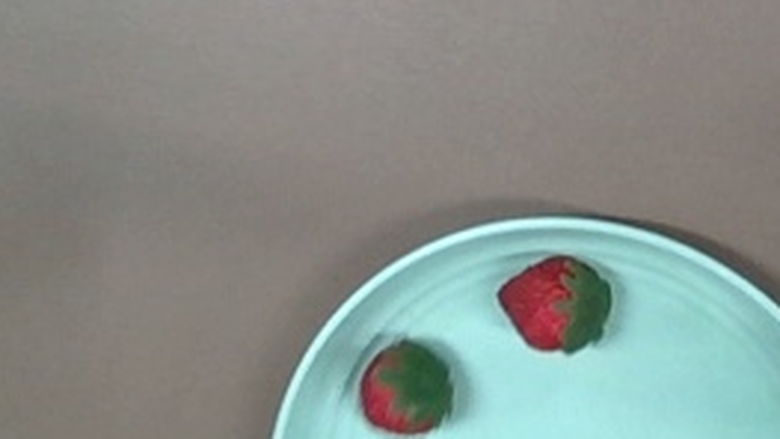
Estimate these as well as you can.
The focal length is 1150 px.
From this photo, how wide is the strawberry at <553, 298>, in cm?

3.1 cm

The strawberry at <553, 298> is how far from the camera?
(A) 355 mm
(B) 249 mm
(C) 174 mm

A

